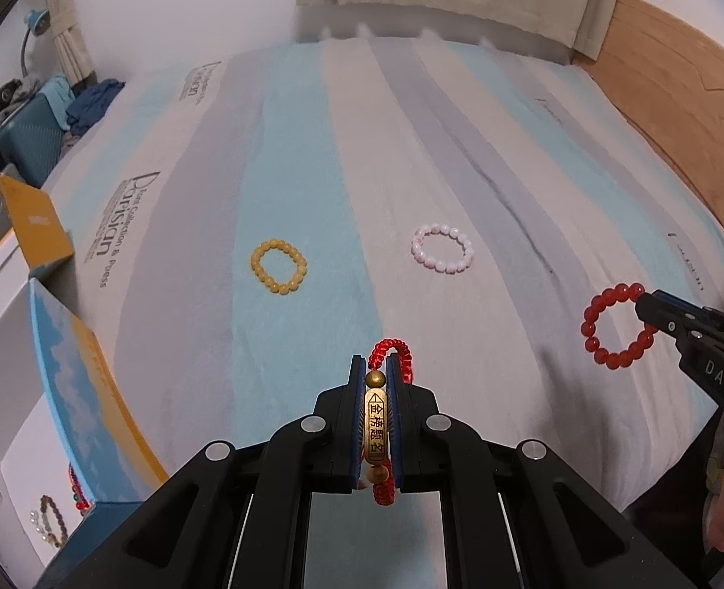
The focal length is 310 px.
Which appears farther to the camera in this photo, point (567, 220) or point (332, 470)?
point (567, 220)

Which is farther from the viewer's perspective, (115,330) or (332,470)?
(115,330)

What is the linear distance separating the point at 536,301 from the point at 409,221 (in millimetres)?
177

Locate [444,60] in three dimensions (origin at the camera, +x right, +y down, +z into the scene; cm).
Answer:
(25.0, -72.9, 72.8)

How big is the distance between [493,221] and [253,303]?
0.31 m

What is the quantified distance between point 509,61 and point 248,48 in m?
0.93

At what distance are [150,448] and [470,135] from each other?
2.183 feet

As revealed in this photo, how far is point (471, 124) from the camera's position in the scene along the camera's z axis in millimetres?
528

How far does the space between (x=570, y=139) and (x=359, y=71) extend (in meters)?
0.57

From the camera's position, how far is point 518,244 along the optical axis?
349 mm

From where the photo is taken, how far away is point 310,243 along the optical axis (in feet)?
1.11

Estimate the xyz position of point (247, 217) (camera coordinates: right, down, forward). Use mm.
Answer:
(-146, -97, 362)

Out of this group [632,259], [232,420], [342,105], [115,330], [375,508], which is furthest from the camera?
[342,105]

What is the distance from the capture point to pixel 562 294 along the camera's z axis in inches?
12.27

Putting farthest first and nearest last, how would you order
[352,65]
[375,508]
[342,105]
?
1. [352,65]
2. [342,105]
3. [375,508]

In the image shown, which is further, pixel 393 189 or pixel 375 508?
pixel 393 189

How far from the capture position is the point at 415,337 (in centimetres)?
28.0

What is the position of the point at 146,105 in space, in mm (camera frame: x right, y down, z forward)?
(-640, -548, 604)

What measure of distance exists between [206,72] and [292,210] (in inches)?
29.58

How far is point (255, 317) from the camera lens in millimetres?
287

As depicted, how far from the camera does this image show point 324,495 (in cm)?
20.9

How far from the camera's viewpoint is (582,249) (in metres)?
0.35

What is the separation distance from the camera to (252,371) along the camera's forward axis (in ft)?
0.85
